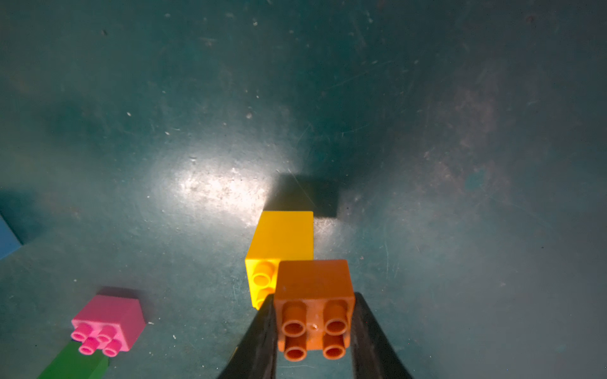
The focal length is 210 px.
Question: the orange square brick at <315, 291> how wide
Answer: ~3 cm.

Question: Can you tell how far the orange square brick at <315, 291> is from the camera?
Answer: ~8 cm.

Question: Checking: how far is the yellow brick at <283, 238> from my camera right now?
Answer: ~11 cm.

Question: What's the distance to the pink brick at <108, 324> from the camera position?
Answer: ~15 cm.

